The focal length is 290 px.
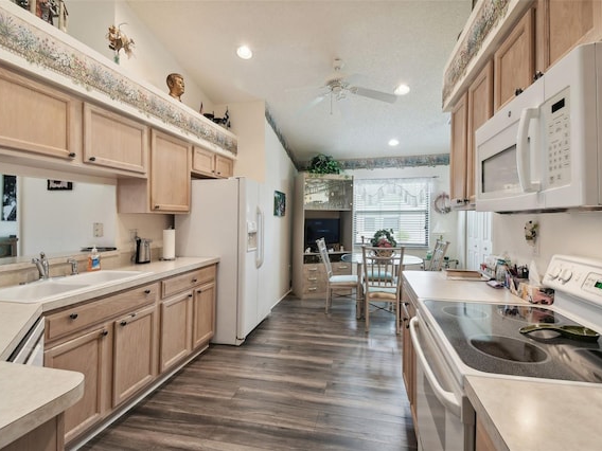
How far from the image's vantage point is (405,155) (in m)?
5.36

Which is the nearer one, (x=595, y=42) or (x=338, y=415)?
(x=595, y=42)

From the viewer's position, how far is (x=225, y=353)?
291 cm

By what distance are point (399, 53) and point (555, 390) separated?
3.16 m

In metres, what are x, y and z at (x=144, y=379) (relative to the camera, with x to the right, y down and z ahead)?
(-1.10, 1.09, 2.10)

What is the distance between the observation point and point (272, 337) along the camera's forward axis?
329 centimetres

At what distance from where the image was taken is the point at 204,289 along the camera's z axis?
2.86m

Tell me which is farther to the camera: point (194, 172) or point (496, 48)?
point (194, 172)

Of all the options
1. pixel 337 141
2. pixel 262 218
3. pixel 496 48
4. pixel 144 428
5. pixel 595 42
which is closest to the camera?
pixel 595 42

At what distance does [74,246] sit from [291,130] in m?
3.28

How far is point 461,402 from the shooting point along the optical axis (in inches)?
28.2

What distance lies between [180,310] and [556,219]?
8.67 ft

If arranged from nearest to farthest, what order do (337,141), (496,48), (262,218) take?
1. (496,48)
2. (262,218)
3. (337,141)

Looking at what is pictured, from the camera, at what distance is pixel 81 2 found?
2.38 meters

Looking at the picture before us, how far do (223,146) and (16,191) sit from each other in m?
2.03

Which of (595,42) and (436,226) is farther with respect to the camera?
(436,226)

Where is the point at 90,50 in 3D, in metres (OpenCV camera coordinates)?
(-1.37, -1.14, 1.94)

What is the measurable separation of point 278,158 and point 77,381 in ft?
13.2

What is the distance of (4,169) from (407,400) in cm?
305

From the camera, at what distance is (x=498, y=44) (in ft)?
4.66

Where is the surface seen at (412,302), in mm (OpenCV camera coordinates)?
(630, 431, 1632)

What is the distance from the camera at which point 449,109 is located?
221 cm

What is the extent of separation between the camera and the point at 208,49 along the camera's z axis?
3.08 meters
